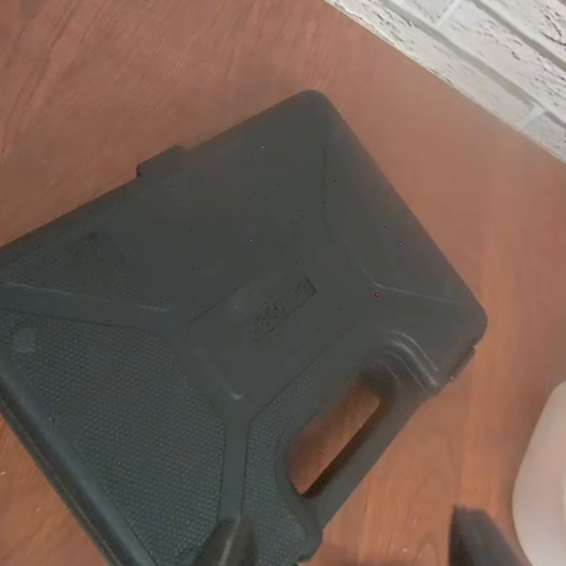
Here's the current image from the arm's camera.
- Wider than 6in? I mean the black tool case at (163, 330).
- Yes.
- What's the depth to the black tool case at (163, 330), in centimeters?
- 24.7cm.
